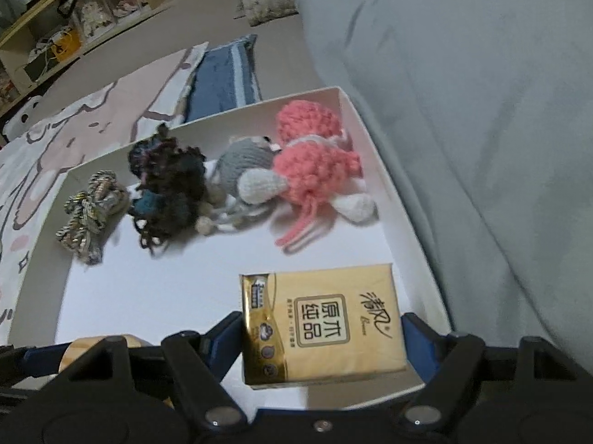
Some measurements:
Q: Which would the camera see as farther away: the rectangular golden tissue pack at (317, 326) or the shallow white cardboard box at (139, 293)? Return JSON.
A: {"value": "shallow white cardboard box"}
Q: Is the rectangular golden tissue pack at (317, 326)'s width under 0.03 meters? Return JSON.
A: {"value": false}
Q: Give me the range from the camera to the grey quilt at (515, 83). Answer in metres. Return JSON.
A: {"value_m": 0.135}
